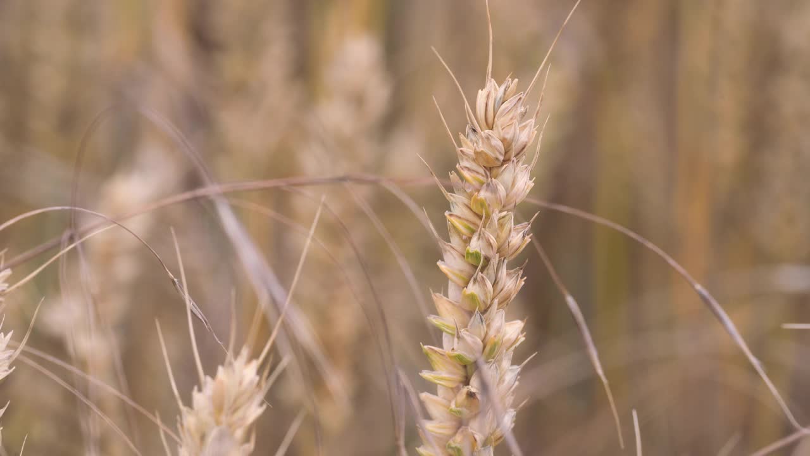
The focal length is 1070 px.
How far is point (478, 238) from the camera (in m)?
0.152
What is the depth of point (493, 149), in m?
0.153
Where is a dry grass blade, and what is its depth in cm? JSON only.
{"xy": [583, 332], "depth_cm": 16.9}
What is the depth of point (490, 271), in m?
0.154
